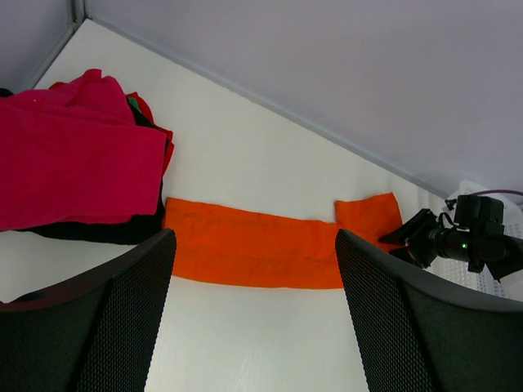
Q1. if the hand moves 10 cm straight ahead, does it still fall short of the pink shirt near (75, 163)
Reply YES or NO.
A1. YES

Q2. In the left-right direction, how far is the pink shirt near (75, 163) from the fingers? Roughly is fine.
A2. 25 cm to the left

